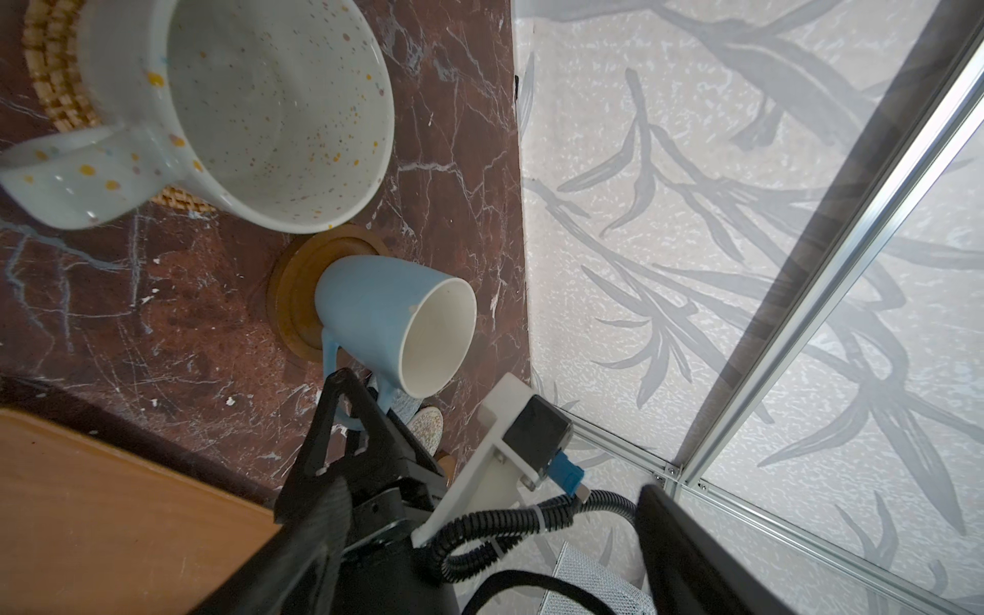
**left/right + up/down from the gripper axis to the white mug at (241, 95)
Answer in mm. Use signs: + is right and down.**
(-130, -100)

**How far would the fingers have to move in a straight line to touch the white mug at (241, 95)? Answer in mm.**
223

